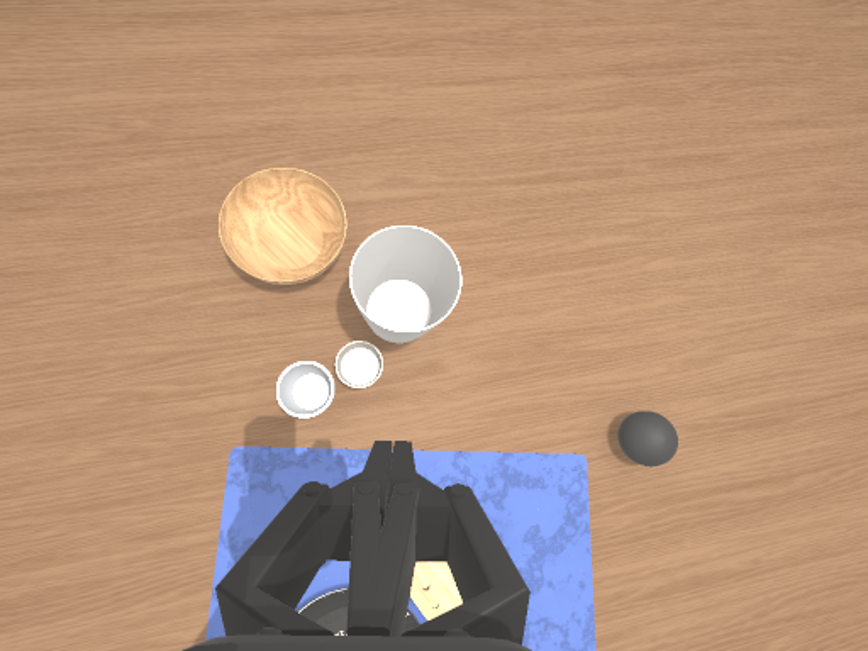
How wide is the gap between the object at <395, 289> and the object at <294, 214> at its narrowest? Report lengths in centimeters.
3.7cm

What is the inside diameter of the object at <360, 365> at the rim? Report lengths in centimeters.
4.5cm

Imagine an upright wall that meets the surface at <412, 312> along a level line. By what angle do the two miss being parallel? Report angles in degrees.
90°

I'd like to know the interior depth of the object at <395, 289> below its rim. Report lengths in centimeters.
11.1cm

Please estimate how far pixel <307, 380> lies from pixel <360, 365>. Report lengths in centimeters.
5.5cm

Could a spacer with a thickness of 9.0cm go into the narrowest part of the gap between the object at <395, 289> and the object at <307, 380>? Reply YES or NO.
NO

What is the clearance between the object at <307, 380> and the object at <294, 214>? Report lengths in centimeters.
7.9cm

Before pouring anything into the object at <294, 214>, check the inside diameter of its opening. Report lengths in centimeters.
12.1cm

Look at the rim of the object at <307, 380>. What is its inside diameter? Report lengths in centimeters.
4.8cm

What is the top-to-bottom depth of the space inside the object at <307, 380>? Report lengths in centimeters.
3.7cm

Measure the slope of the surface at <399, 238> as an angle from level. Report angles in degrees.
85°

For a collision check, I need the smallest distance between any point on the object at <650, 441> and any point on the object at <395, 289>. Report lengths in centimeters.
22.4cm

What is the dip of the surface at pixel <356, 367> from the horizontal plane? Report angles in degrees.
0°

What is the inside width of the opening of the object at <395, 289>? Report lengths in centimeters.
9.2cm

